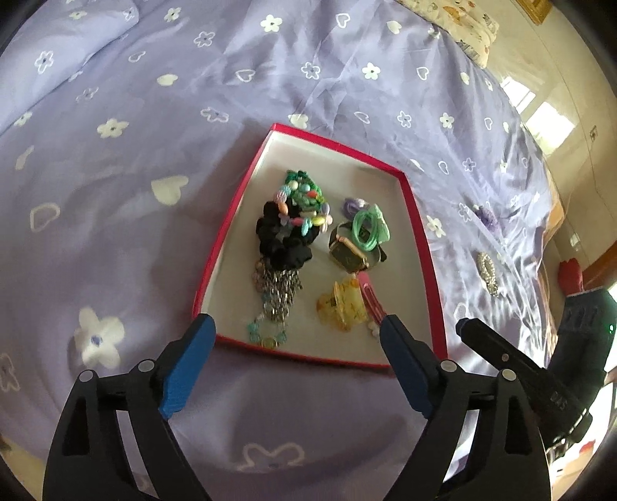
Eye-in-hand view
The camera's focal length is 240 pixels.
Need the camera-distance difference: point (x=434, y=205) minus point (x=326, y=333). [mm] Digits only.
182

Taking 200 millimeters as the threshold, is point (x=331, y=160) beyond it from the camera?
Yes.

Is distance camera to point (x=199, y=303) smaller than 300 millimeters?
Yes.

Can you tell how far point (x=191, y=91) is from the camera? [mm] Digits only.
282

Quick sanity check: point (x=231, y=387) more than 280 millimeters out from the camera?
No.

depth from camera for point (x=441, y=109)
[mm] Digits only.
445

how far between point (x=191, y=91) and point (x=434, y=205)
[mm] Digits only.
448

